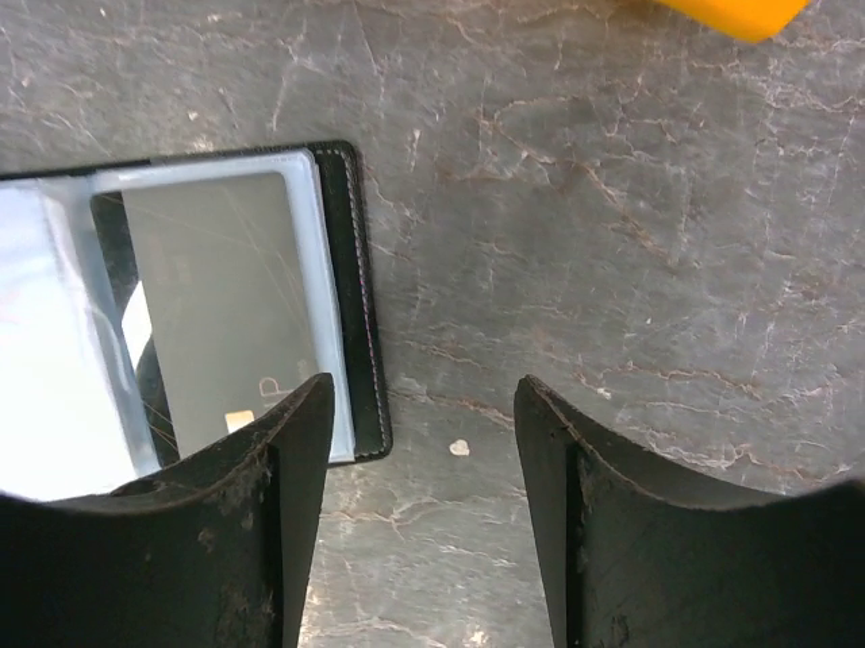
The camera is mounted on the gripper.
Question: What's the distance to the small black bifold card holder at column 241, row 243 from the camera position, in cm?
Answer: 15.6

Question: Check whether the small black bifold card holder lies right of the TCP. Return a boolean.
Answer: False

